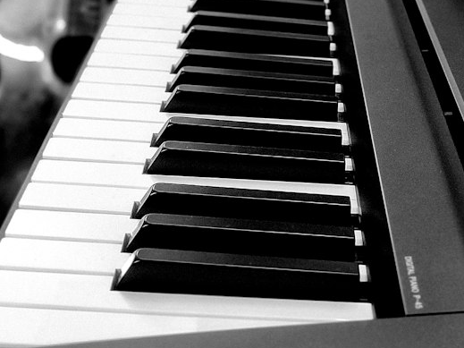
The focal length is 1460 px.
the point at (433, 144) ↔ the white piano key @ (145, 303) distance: 14.2 cm
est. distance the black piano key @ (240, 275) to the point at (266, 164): 7.6 cm
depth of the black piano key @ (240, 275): 53.1 cm
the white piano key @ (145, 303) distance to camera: 52.3 cm
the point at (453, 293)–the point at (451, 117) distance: 13.4 cm
